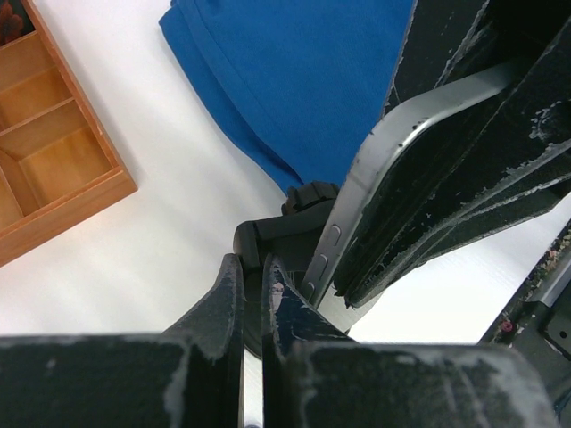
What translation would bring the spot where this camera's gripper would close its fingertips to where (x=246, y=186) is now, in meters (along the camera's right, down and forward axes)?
(-0.027, -0.046, 0.228)

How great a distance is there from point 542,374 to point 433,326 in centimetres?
10.0

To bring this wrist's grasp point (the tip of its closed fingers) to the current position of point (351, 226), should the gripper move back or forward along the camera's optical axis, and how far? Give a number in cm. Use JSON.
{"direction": "back", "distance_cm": 5.8}

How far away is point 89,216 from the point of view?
351 millimetres

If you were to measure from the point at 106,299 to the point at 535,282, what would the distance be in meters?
0.400

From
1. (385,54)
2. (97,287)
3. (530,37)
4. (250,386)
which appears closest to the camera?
(250,386)

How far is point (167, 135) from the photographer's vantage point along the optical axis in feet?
1.262

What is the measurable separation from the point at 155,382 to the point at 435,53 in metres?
0.097

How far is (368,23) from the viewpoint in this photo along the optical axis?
15.56 inches

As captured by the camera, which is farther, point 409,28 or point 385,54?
point 385,54

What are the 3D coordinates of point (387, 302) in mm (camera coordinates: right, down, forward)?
(93, 81, 359)

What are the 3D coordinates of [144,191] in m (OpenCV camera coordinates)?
(-0.137, -0.022, 0.367)

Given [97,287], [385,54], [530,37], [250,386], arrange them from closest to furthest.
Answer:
[250,386] < [530,37] < [97,287] < [385,54]

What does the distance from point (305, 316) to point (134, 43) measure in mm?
422

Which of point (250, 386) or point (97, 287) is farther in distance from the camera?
point (97, 287)

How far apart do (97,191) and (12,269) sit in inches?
4.47

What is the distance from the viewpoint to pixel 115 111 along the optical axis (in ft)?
1.270

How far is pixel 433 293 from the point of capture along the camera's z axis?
14.37 inches

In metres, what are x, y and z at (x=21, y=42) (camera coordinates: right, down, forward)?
(-0.251, -0.164, 0.348)

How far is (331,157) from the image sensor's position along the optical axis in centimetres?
37.1

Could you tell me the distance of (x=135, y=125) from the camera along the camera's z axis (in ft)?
1.263

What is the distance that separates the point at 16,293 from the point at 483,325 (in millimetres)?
425

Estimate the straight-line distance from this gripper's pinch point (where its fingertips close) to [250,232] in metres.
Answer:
0.014

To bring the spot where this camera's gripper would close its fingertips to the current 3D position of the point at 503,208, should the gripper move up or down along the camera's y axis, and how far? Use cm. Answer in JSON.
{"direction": "up", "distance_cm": 2.1}

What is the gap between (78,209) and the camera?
329mm

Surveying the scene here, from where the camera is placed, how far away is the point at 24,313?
32.6 cm

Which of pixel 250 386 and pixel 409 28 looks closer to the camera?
pixel 250 386
